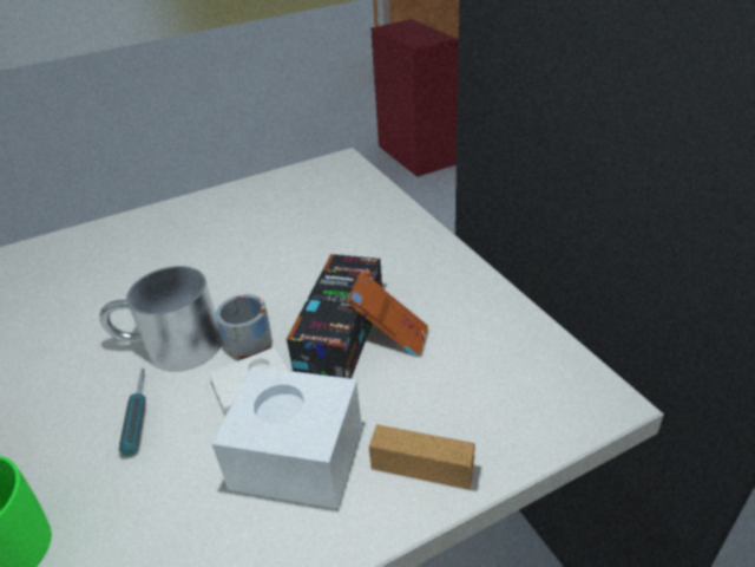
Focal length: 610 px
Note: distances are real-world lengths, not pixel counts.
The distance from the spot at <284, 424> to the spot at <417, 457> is 106 mm.
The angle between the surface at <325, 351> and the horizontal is 90°.
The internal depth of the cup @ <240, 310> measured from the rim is 46 mm.
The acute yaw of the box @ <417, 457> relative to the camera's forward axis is 71°.
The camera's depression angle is 38°.
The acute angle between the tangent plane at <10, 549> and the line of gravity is 3°.
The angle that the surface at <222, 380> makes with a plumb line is 90°.
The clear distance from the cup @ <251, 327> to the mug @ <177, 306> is 6 mm.
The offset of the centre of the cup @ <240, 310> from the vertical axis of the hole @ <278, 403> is 143 mm.
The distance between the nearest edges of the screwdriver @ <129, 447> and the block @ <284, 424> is 91 mm.
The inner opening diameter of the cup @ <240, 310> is 41 mm.
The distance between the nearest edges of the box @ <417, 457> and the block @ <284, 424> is 18 mm.
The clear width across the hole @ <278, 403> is 41 mm.
